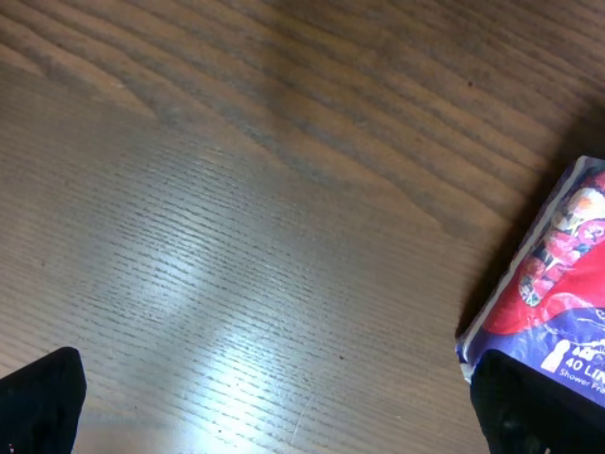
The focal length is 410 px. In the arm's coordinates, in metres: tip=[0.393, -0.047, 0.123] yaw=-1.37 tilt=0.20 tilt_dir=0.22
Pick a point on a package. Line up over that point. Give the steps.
Package: pixel (593, 273)
Spot straight below the gripper: (274, 227)
Error right in the picture ≈ 0.136 m
Error up in the picture ≈ -0.003 m
Picture right, in the arm's axes = (cos(yaw), sin(yaw)) = (cos(-1.37), sin(-1.37)) = (0.199, -0.980)
Picture up, in the arm's axes = (-sin(yaw), cos(yaw)) = (0.980, 0.199)
Move = error right · picture right + error up · picture up = 0.136 · (0.199, -0.980) + (-0.003) · (0.980, 0.199) = (0.024, -0.134) m
New position = tip + move = (0.393, -0.047) + (0.024, -0.134) = (0.417, -0.181) m
Distance to move = √(0.024² + (-0.134)²) = 0.136 m
Lined up before moving (within 0.02 m)? 0.136 ≥ 0.02, so no
